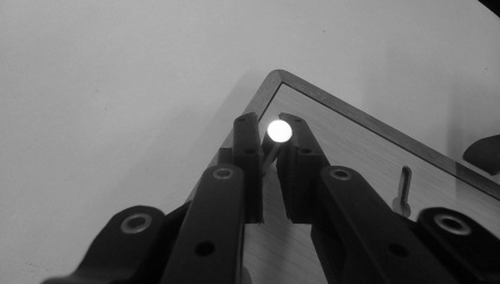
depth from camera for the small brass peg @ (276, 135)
9.0 centimetres
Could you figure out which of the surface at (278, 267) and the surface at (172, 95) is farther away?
The surface at (172, 95)
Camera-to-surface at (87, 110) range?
12.0 centimetres
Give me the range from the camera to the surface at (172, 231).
6.3 centimetres
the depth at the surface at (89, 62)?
12.9 centimetres
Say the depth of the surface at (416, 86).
21.5 centimetres
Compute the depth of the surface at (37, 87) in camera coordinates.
11.6 centimetres
